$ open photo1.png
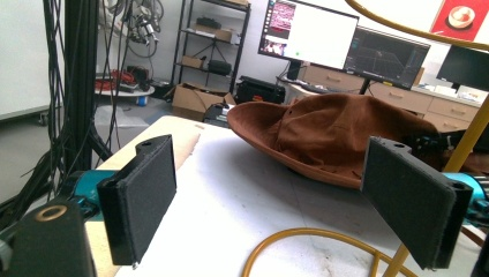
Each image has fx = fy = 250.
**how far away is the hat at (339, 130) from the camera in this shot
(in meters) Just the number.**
0.31

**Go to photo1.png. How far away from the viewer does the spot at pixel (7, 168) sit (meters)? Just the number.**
1.31

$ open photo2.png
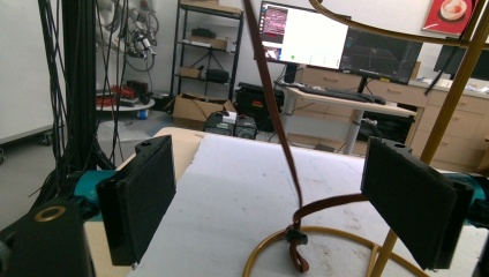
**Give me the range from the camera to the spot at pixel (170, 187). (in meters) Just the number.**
0.09

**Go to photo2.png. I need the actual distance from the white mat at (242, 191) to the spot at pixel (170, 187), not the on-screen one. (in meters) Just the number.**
0.21

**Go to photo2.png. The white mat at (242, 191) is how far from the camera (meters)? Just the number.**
0.30

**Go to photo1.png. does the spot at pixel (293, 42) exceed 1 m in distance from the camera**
Yes

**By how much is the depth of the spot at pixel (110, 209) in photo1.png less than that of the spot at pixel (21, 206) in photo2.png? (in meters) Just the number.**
1.15

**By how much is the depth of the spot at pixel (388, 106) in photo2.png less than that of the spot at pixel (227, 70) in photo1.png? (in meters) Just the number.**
1.42

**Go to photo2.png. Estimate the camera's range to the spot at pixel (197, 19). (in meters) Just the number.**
3.17

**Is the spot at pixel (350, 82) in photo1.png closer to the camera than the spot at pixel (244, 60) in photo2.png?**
Yes

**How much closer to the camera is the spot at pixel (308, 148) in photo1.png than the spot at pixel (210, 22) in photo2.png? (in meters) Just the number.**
2.85

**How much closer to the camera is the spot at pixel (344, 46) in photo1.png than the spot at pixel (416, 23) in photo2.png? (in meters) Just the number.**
1.09

